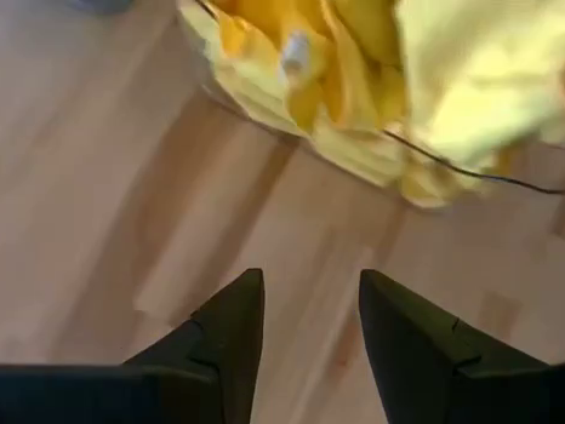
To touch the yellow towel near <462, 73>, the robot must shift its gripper 8 cm right, 6 cm up and 12 cm forward.
